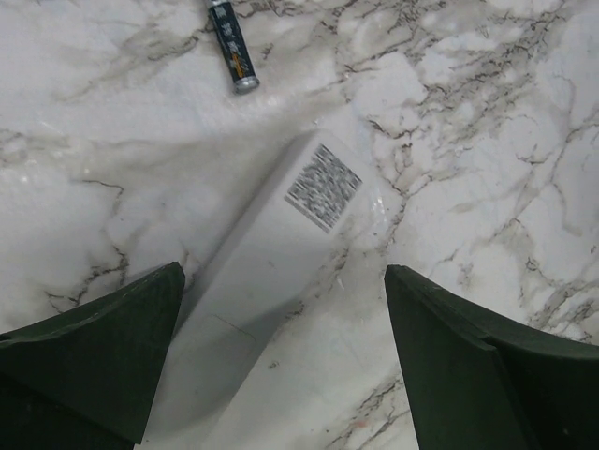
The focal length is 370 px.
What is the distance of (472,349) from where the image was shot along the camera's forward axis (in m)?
0.083

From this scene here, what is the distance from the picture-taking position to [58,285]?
0.447ft

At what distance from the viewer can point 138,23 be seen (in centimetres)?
13.6

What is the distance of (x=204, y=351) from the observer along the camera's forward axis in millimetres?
142

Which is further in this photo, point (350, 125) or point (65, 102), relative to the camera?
point (350, 125)

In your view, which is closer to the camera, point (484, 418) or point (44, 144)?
point (484, 418)

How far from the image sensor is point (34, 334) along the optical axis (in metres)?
0.081

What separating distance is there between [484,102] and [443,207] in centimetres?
6.6

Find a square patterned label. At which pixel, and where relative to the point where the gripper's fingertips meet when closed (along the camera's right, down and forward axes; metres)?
(324, 185), offset (0.016, -0.037, 0.004)

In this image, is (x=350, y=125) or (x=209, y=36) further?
(x=350, y=125)

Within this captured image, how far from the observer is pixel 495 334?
8.2 centimetres

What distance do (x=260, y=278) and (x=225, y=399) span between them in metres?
0.052

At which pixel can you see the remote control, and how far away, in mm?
(257, 320), 149 mm

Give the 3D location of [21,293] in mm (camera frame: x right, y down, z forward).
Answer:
(-102, 23, 132)

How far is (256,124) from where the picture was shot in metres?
0.159

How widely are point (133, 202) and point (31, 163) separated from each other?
0.036 metres

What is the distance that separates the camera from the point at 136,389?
0.368 ft

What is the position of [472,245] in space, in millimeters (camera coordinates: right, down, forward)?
(103, 9, 221)

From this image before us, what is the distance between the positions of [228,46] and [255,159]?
46mm
